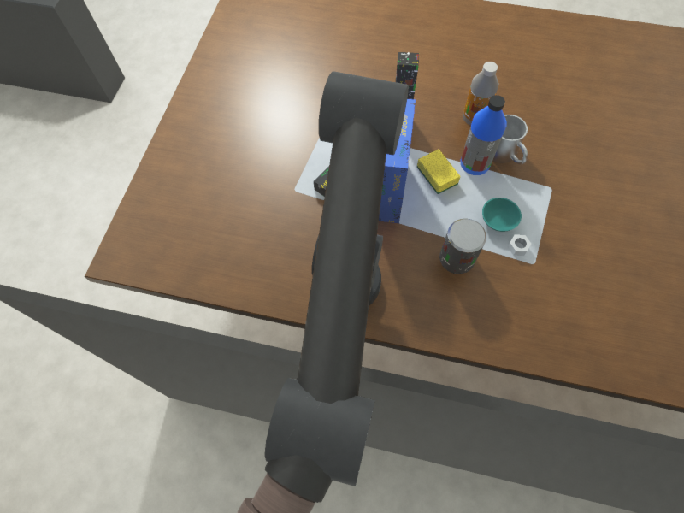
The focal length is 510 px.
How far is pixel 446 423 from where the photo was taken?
941mm

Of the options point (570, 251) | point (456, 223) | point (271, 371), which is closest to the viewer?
point (271, 371)

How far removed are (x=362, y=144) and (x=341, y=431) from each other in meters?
0.367

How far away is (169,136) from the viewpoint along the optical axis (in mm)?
1238

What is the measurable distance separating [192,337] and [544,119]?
0.957 metres

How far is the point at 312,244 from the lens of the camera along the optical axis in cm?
110.3

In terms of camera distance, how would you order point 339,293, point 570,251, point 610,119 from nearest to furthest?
point 339,293, point 570,251, point 610,119

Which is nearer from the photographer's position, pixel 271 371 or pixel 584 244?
pixel 271 371

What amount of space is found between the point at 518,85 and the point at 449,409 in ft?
2.816

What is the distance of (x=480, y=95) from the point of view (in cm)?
114.2

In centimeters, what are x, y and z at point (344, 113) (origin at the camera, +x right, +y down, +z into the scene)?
(0.4, -19.7, 70.6)

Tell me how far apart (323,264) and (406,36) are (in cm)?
95.1

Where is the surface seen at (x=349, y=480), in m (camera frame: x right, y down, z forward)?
(0.008, 0.256, 0.586)

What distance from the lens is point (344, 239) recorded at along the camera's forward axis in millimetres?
655

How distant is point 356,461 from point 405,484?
1.111m

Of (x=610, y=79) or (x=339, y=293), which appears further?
(x=610, y=79)

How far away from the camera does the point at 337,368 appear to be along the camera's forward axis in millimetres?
610

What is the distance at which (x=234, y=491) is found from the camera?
5.131ft

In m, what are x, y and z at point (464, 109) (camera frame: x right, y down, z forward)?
(0.292, -0.351, 1.223)

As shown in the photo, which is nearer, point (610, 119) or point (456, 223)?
point (456, 223)

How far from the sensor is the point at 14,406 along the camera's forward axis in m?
1.688

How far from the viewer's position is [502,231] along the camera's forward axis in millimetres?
1080

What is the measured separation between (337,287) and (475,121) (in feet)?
1.939
